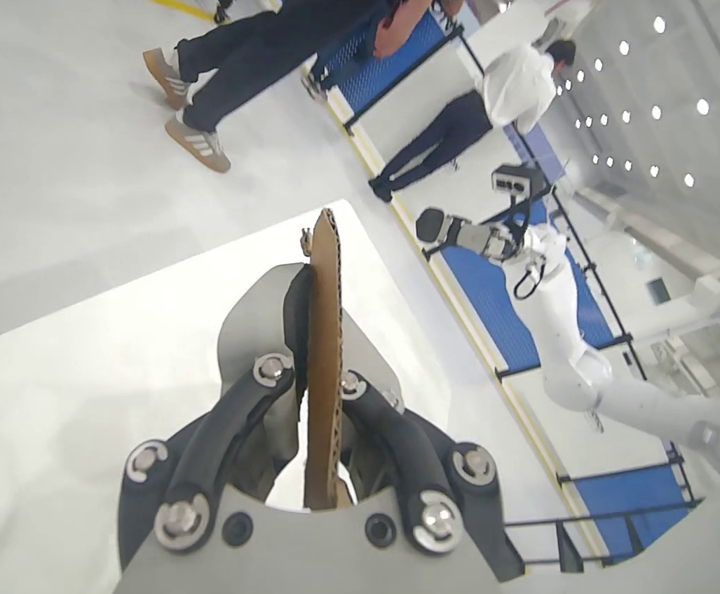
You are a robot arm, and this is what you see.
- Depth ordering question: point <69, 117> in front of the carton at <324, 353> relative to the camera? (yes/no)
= No
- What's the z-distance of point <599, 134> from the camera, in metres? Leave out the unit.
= 4.767
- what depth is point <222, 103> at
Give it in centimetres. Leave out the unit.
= 123.1
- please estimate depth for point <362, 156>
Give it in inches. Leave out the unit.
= 127.5
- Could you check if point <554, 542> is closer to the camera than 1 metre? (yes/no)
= No
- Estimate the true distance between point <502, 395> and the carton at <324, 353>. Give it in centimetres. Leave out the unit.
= 381.1
